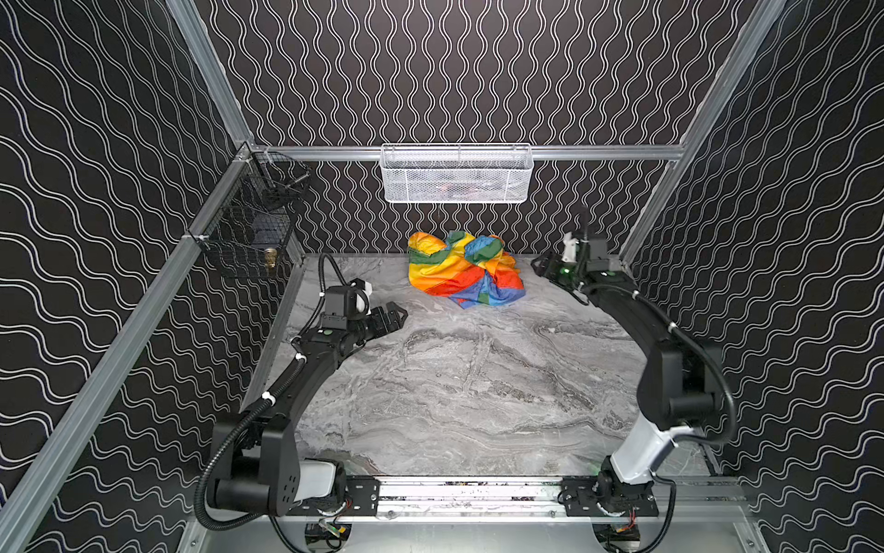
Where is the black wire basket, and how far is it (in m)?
(245, 235), 0.945 m
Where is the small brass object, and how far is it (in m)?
(270, 253), 0.827 m
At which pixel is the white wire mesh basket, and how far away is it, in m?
(453, 173), 0.616 m
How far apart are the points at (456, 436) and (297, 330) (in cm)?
55.9
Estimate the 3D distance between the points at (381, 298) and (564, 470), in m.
0.69
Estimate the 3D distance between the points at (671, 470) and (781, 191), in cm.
63.2
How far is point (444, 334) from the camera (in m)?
1.02
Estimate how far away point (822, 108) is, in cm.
60.1
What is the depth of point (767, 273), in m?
0.70
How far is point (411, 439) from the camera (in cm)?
84.0
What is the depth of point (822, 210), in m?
0.60
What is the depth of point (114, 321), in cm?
56.4
